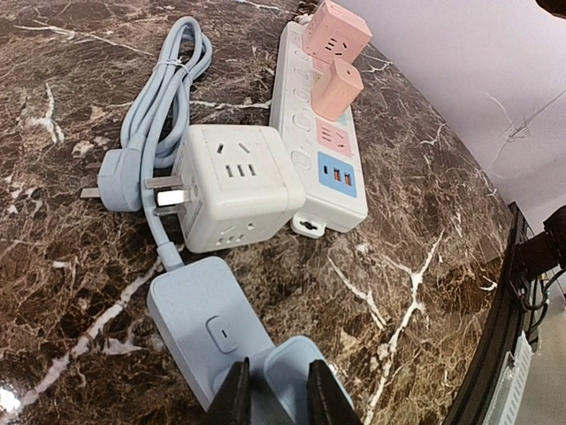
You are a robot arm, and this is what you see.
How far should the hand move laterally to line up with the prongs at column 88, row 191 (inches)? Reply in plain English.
Around 4.5 inches left.

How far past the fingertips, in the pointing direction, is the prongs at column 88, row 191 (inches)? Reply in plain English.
Approximately 3.4 inches.

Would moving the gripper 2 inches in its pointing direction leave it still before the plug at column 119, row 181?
yes

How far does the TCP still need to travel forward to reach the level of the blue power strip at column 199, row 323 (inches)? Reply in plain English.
1.4 inches or so.

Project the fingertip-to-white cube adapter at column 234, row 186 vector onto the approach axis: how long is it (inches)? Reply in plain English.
2.9 inches in the pointing direction.

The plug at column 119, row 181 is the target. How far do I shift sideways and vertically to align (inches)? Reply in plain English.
Needs 3.4 inches left and 1.7 inches up to point at the plug at column 119, row 181.

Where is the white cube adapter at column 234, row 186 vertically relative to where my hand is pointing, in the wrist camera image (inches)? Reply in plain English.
Approximately 1.6 inches up.

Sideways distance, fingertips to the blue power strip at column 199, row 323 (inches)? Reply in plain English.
From here, 1.5 inches left.

